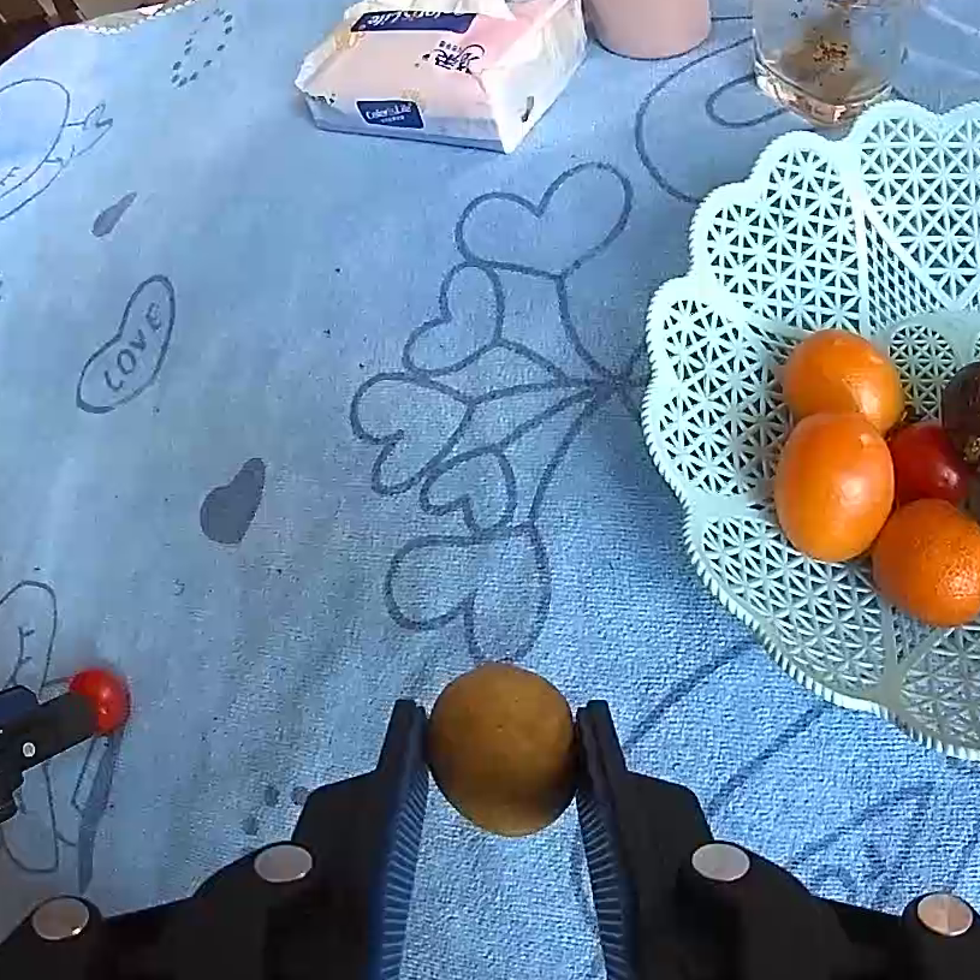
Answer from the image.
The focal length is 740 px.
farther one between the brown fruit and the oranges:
The oranges.
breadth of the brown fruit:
2.2 cm.
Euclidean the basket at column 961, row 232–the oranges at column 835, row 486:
12.6 cm.
